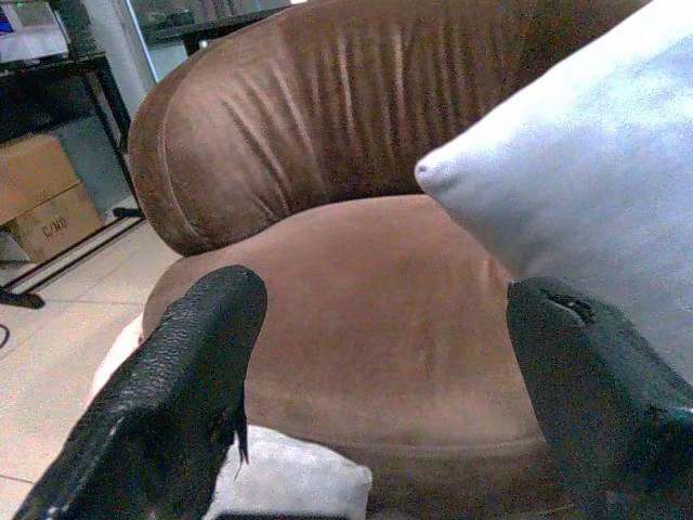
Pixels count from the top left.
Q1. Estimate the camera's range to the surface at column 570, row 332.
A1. 7.5 cm

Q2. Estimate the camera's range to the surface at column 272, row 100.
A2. 77.9 cm

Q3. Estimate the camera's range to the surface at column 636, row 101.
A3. 20.4 cm

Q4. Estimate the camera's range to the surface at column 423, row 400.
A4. 41.6 cm

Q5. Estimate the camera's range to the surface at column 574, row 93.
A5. 21.3 cm

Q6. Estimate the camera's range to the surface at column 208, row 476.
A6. 7.1 cm

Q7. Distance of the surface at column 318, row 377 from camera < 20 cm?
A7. no

